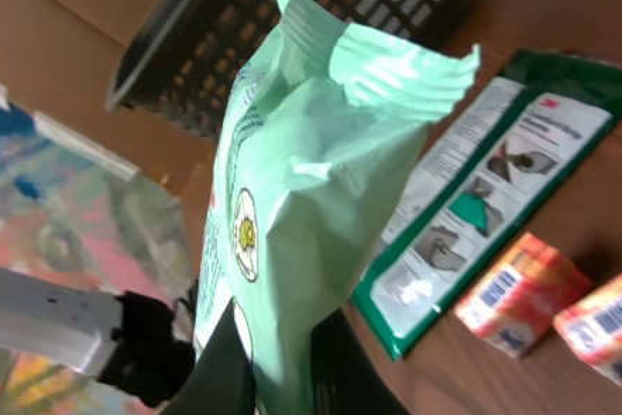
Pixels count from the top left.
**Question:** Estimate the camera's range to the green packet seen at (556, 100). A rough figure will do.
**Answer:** Around 387 millimetres.

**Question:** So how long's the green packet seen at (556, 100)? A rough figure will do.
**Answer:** Probably 296 millimetres.

